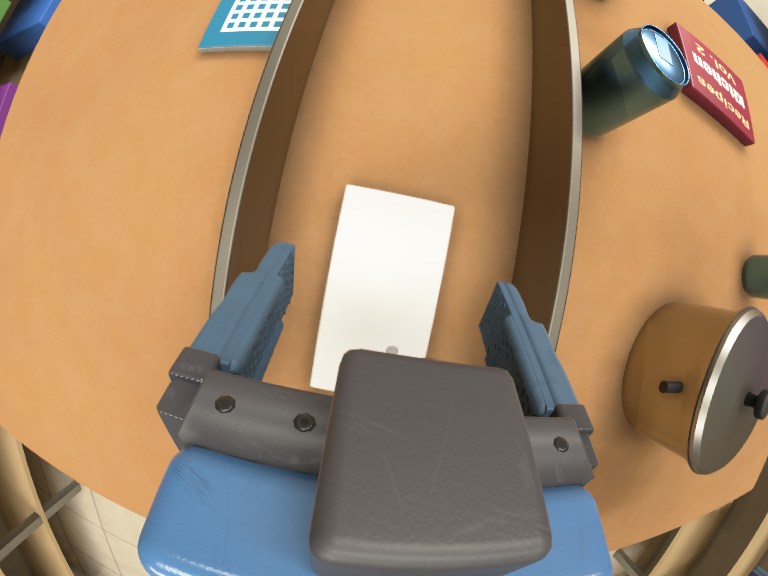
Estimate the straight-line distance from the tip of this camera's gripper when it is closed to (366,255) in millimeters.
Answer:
79

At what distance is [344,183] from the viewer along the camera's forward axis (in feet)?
0.798

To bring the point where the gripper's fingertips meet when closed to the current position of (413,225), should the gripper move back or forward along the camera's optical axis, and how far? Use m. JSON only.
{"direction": "forward", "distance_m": 0.075}

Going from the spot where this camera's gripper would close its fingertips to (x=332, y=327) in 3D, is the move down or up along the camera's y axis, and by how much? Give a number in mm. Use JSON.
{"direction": "down", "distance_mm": 28}

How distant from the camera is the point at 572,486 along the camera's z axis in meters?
0.060

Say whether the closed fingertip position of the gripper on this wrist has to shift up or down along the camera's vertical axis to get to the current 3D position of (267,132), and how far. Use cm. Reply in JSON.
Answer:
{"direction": "up", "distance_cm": 9.6}

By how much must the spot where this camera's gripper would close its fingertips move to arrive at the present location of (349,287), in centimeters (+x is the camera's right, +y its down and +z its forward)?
(-2.8, 0.0, 7.5)

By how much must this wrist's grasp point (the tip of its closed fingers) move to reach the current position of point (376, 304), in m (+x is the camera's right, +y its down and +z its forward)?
(-0.010, 0.012, 0.077)

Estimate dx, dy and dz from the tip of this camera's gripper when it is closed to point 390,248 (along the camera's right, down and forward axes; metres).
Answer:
(0.000, -0.027, 0.075)

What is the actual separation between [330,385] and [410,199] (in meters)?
0.146

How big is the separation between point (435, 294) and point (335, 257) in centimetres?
7.5

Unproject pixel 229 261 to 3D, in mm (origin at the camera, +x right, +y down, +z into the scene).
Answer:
(-87, -15, 175)

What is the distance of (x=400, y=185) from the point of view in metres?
0.245

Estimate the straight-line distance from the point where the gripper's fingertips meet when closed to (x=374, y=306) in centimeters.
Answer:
7.9

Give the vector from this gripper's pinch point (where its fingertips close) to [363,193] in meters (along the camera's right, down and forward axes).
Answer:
(-0.019, -0.066, 0.072)

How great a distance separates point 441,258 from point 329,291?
8.2cm

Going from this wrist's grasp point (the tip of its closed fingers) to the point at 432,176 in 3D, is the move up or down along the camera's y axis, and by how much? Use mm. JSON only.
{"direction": "up", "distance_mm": 85}

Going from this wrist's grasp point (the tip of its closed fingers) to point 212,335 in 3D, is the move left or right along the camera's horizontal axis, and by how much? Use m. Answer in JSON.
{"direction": "left", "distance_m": 0.056}

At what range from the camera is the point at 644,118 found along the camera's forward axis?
252 millimetres

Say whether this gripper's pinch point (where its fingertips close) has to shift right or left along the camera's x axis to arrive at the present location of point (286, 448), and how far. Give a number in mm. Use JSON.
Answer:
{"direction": "left", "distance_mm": 23}
